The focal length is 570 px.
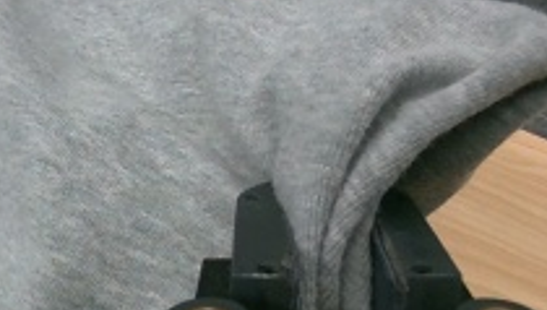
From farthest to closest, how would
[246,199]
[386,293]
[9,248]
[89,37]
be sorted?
[89,37] > [9,248] > [246,199] > [386,293]

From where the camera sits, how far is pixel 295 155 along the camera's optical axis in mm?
97

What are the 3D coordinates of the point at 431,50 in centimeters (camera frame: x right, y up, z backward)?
(2.9, 1.9, -10.4)

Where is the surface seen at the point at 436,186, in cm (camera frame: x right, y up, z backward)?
(3.4, -0.7, -11.8)

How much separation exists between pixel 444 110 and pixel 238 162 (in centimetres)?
4.7

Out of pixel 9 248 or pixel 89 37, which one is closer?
pixel 9 248

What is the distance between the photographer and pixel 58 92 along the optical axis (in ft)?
0.471

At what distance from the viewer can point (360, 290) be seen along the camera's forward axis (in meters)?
0.089

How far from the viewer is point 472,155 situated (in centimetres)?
11.4

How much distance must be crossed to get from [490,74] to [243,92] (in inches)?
2.08

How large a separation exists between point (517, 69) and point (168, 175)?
0.074m

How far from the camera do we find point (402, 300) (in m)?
0.073

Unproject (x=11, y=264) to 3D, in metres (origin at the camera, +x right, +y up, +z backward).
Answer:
(-0.057, -0.024, -0.121)

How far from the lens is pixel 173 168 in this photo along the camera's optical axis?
12.7 cm

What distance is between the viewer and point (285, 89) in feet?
0.375

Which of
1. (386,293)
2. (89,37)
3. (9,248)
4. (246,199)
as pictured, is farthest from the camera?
(89,37)

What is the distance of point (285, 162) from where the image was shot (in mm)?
101

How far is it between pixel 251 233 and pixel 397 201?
0.028 meters

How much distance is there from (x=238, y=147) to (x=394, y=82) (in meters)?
0.041

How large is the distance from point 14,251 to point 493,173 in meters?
0.303

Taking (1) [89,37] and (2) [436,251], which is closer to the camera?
(2) [436,251]

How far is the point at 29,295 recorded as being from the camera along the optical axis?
4.51 inches

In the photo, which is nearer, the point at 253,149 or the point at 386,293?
the point at 386,293
